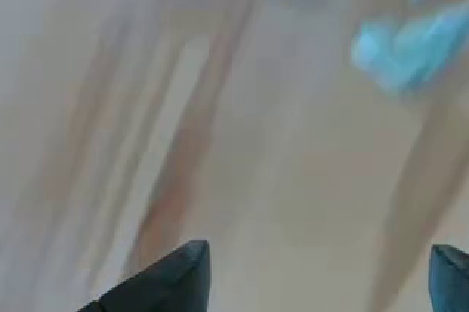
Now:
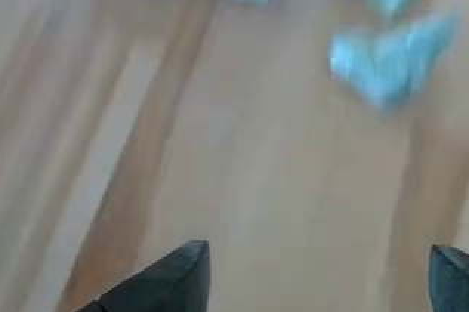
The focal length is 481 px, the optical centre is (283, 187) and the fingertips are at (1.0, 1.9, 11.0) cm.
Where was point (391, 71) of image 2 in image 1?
[409, 62]
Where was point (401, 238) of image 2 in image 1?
[400, 210]
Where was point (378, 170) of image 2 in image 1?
[387, 151]
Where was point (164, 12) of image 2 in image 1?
[212, 9]
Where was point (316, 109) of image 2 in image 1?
[338, 95]
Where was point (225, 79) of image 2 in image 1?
[260, 69]
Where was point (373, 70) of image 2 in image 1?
[392, 60]
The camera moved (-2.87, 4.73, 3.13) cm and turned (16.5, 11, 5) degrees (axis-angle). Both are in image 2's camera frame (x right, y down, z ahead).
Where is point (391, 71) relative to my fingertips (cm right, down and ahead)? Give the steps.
Match in image 1: (409, 62)
Lens distortion: small
Corrected for the turn = (409, 62) rotated by (-16.5, -11, -5) degrees = (306, 199)
Disparity in y = 199 − 71 = 128 px
Pixels from centre = 199 − 187 = 12 px
Depth = (focal length × move down − pixels from centre × move ahead) ÷ disparity = (481 × 4.73 − 12 × 3.13) ÷ 128 = (2275.13 − 37.56) ÷ 128 = 2237.57 ÷ 128 = 17.5 cm
Right of the camera = (x − centre x) × depth ÷ focal length = (391 − 283) × 17.5 ÷ 481 = 3.9 cm
Down from the camera = (y − centre y) × depth ÷ focal length = (71 − 187) × 17.5 ÷ 481 = -4.2 cm
From the fingertips = (right, down, depth) − fingertips = (3.9, -4.2, 17.5) − (1.0, 1.9, 11.0) = (2.9, -6.1, 6.5) cm
Is that point where the fingertips would close? no
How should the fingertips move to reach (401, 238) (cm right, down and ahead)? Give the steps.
Match in image 1: (400, 210)
Lens distortion: small
Corrected for the turn = (400, 210) rotated by (-16.5, -11, -5) degrees = (316, 345)
Disparity in y = 345 − 238 = 107 px
Pixels from centre = 345 − 187 = 158 px
Depth = (focal length × move down − pixels from centre × move ahead) ÷ disparity = (481 × 4.73 − 158 × 3.13) ÷ 107 = (2275.13 − 494.54) ÷ 107 = 1780.59 ÷ 107 = 16.6 cm
Right of the camera = (x − centre x) × depth ÷ focal length = (401 − 283) × 16.6 ÷ 481 = 4.1 cm
Down from the camera = (y − centre y) × depth ÷ focal length = (238 − 187) × 16.6 ÷ 481 = 1.8 cm
From the fingertips = (right, down, depth) − fingertips = (4.1, 1.8, 16.6) − (1.0, 1.9, 11.0) = (3.1, -0.1, 5.6) cm
Is that point where the fingertips would close? no
